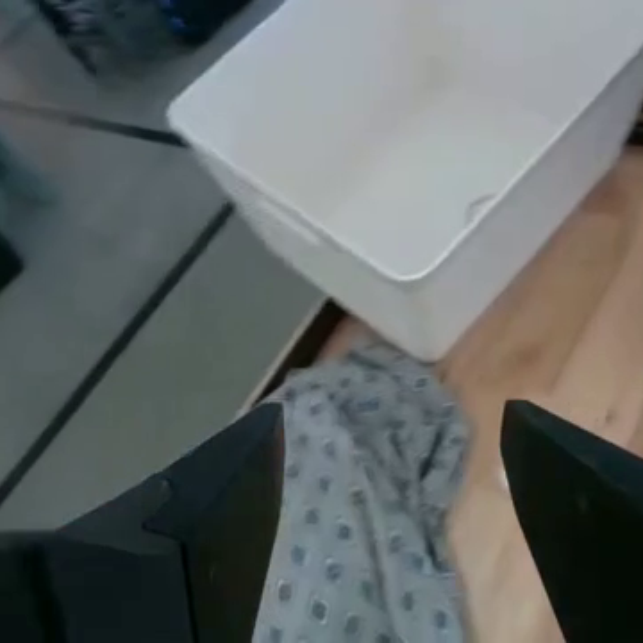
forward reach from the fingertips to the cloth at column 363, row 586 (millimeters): 241
